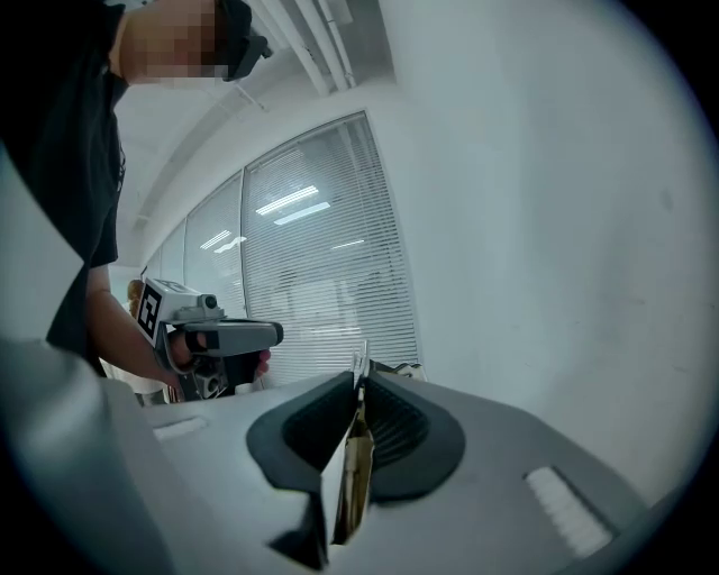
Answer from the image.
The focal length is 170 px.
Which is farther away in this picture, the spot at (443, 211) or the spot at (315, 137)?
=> The spot at (315, 137) is the farther one.
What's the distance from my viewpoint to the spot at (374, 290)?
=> The camera is 86.9cm from the spot at (374, 290).
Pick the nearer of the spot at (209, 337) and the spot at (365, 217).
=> That's the spot at (209, 337).
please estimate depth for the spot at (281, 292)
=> The camera is 100.8cm from the spot at (281, 292).
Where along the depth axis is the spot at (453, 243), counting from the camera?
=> About 75.6cm.
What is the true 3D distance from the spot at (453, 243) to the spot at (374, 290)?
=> They're about 45.9cm apart.
